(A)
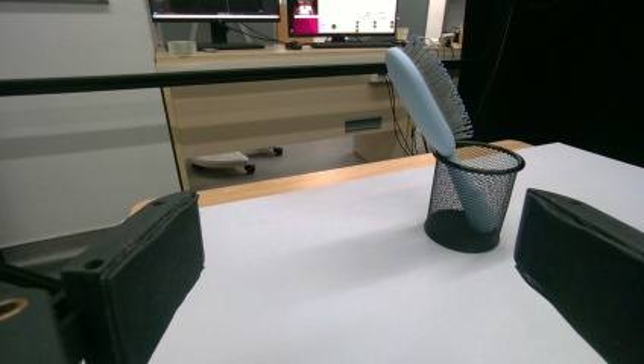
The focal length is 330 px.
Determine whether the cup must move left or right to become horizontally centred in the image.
Left
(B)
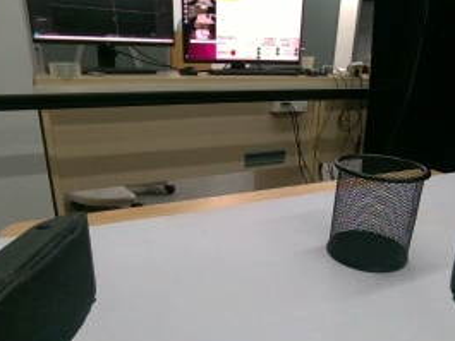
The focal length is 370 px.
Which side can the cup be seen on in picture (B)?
Right
